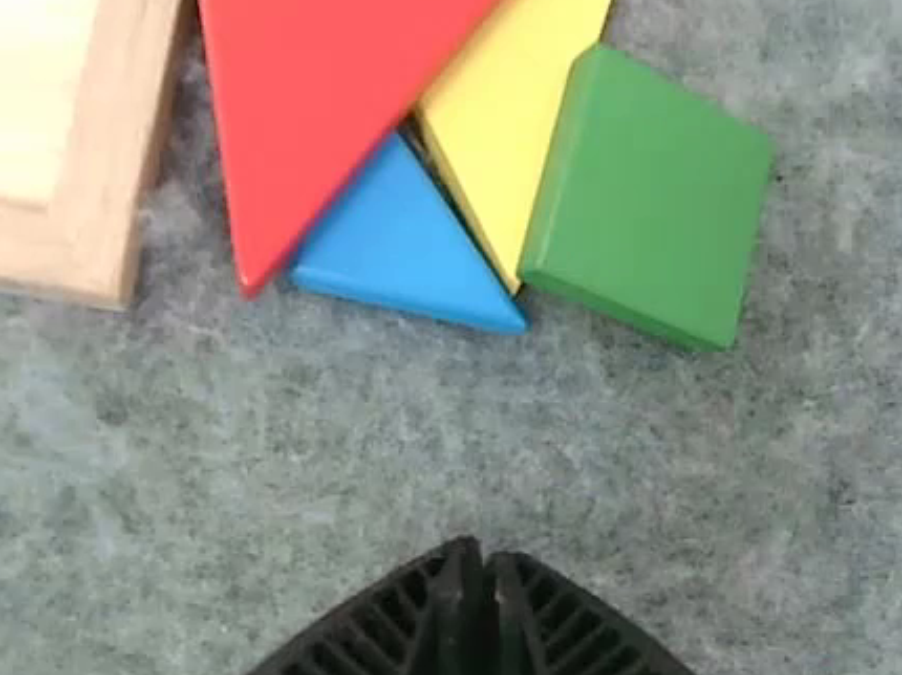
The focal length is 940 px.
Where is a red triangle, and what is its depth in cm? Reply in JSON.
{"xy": [334, 15], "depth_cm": 13.1}
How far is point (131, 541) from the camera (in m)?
0.131
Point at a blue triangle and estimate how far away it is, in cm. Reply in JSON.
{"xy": [391, 246], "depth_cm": 13.6}
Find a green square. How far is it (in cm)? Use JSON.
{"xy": [647, 210], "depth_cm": 14.4}
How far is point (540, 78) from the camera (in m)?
0.146
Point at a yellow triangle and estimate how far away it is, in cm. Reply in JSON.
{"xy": [487, 114], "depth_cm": 14.3}
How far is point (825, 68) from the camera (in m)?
0.166
